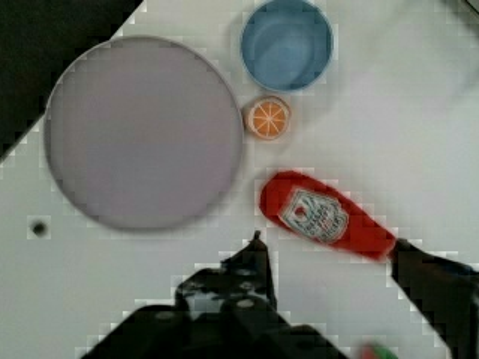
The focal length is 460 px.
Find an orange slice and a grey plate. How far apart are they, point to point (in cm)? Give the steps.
Orange slice: pixel (268, 114), depth ≈ 56.5 cm
Grey plate: pixel (144, 124), depth ≈ 55.2 cm
Difference across the image ≈ 15.0 cm
Depth difference = 56.5 − 55.2 = 1.3 cm
Distance = √(difference across the image² + depth difference²) = √(15.0² + 1.3²) = 15.1 cm
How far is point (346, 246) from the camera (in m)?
0.55
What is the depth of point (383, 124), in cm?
59.5
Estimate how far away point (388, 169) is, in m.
0.59
